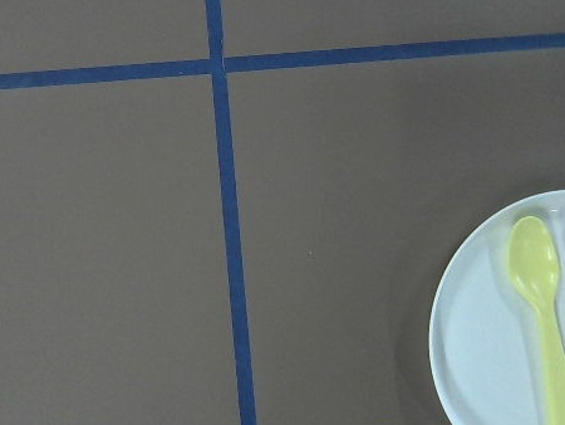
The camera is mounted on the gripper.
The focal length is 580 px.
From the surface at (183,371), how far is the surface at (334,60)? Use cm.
22.5 cm.
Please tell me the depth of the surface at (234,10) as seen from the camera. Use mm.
381 mm.
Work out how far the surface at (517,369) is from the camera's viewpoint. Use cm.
39.1 cm.
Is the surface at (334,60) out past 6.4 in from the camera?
Yes.
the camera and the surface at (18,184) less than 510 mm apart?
Yes.
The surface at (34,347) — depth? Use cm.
36.4 cm.
